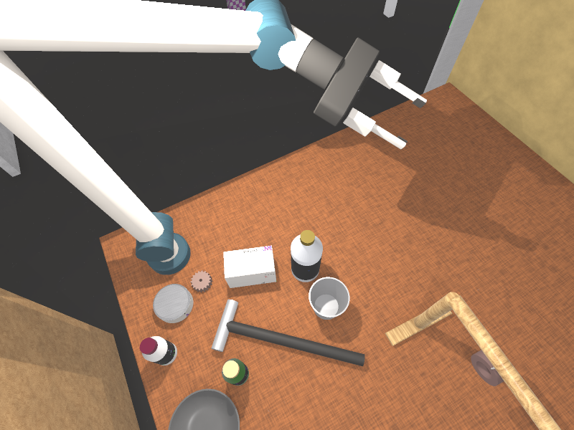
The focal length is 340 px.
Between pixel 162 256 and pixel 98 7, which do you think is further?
pixel 162 256

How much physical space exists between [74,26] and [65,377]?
97.1cm

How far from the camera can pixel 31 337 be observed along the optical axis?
89.6 centimetres

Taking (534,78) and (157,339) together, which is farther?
(534,78)

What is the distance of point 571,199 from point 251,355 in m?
0.944

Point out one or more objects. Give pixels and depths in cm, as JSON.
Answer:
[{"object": "cup", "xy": [328, 297], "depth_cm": 79.6}, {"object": "bottle", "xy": [306, 256], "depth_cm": 70.4}, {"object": "hammer", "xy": [278, 338], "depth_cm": 73.2}]

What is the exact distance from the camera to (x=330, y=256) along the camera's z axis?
853mm

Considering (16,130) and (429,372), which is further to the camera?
(429,372)

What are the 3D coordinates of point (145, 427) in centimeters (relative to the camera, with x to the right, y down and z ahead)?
(-52.3, 78.5, 124.2)

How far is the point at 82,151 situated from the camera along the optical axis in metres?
0.498

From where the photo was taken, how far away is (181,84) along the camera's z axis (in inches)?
86.43

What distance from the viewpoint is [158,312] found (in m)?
0.757

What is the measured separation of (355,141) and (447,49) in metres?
1.012

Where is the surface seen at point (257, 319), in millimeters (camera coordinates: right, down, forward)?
(-67, 243, 778)

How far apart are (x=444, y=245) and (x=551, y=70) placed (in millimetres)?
533

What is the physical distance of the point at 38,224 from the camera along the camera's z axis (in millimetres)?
1687

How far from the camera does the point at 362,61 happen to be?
0.577m

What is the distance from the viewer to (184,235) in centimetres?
89.2
